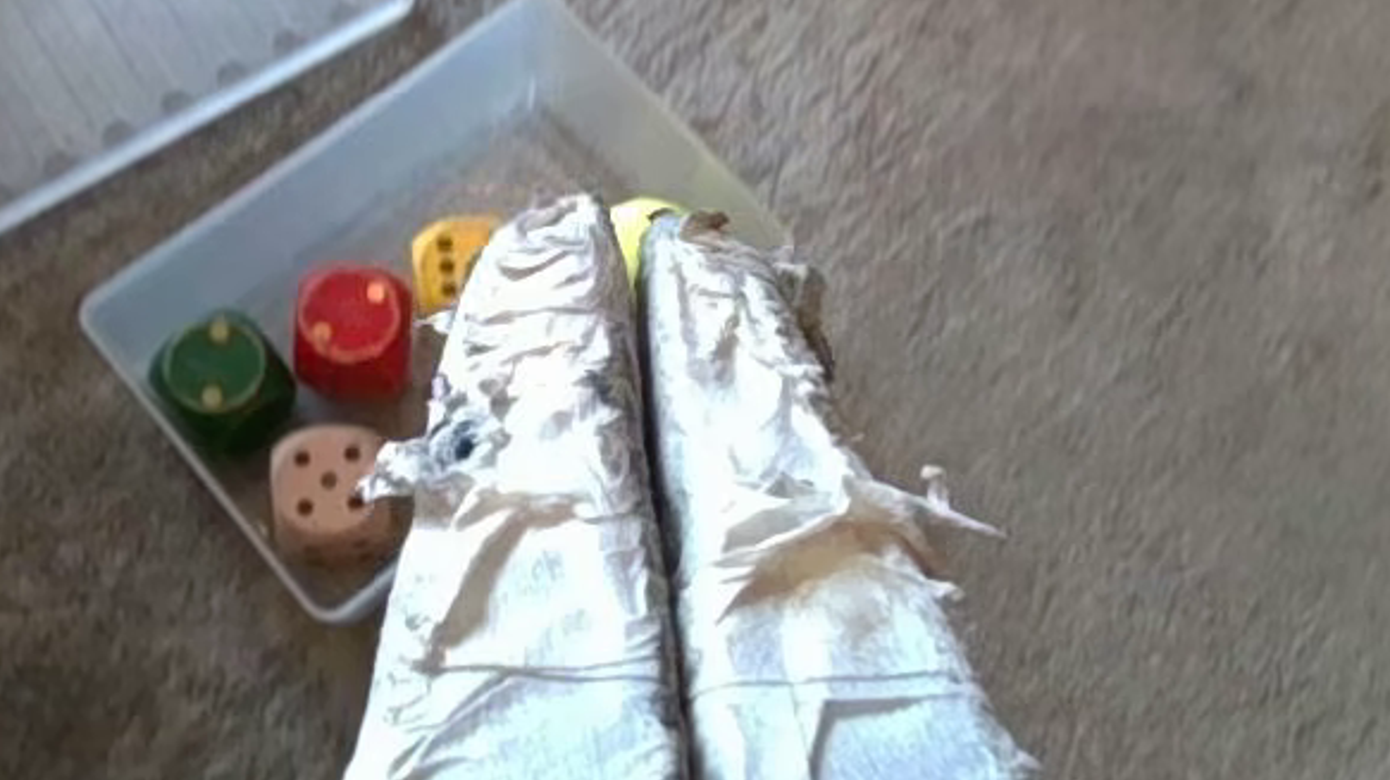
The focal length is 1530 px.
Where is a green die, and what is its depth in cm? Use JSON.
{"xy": [218, 373], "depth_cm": 67.9}
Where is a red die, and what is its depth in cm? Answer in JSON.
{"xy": [356, 308], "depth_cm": 69.3}
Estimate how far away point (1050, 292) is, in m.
0.759
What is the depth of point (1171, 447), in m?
0.731
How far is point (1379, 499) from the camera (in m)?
0.727
